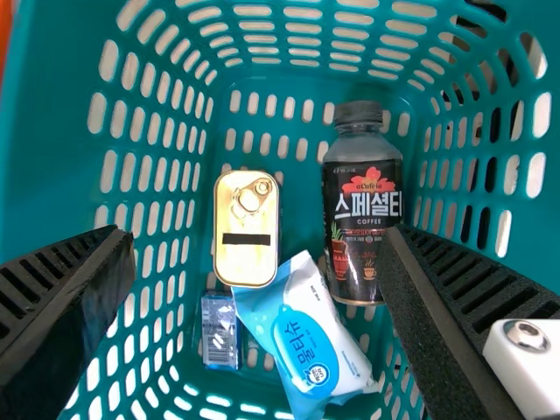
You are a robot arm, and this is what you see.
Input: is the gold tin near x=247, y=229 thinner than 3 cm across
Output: no
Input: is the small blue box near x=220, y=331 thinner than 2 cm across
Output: no
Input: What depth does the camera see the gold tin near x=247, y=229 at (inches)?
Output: 11.5
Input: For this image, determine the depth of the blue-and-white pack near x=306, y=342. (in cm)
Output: 28.8
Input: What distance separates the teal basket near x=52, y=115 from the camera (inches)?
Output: 6.3
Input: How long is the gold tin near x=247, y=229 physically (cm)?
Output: 10.0
